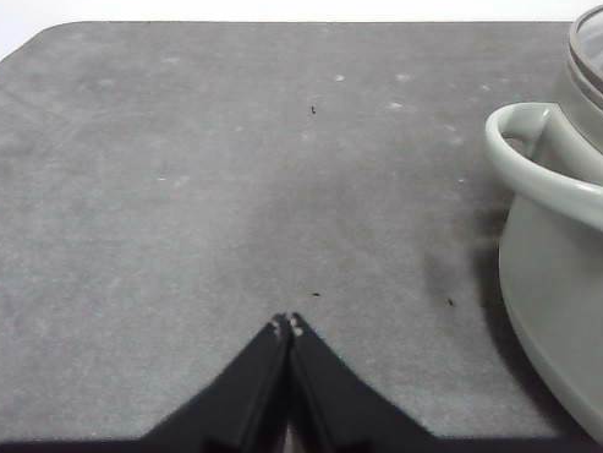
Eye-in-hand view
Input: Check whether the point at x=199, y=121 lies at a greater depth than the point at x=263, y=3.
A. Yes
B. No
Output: B. No
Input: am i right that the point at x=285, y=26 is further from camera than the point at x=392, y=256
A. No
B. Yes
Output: B. Yes
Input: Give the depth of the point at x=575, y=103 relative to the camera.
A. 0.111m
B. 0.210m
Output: B. 0.210m
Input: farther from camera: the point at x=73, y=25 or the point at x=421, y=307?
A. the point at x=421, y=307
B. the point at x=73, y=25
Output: B. the point at x=73, y=25
